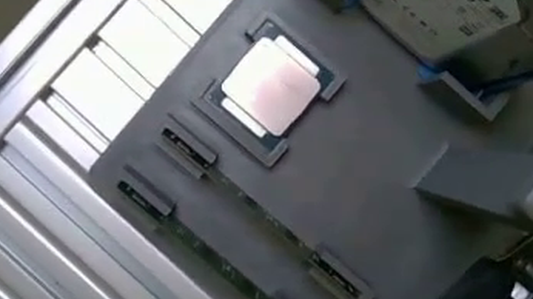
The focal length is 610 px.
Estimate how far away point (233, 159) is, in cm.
33.6
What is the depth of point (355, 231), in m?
0.337
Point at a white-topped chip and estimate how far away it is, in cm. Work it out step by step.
Pixel: (271, 87)
Edge pixels: (248, 114), (300, 51)
Apparent size = sqrt((300 - 248)^2 + (114 - 51)^2) = 82 px
True size: about 4.4 cm
Depth = focal length * true size / apparent size = 610 * 4.4 / 82 = 32.7 cm
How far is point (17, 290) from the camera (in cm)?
35.1
